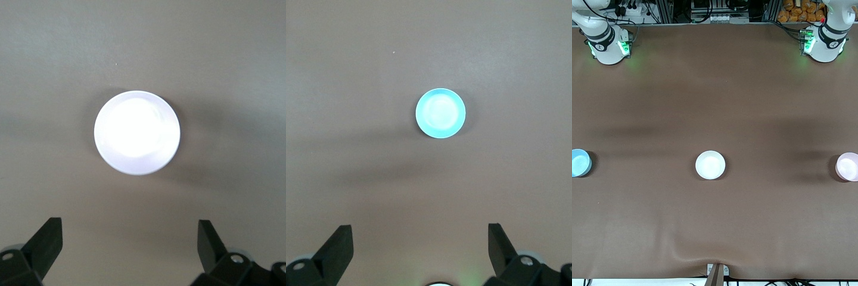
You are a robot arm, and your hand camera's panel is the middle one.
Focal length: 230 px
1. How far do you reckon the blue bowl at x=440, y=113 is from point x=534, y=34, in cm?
Looks like 29.6 cm.
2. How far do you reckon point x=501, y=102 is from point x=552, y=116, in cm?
Looks like 13.7 cm.
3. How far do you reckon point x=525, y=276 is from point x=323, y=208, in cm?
Looks like 68.6 cm.
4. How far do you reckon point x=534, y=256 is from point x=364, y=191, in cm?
Looks like 53.0 cm.
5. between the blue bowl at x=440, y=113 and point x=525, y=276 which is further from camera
The blue bowl at x=440, y=113 is the more distant one.
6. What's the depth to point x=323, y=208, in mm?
Somewhere near 670 mm.
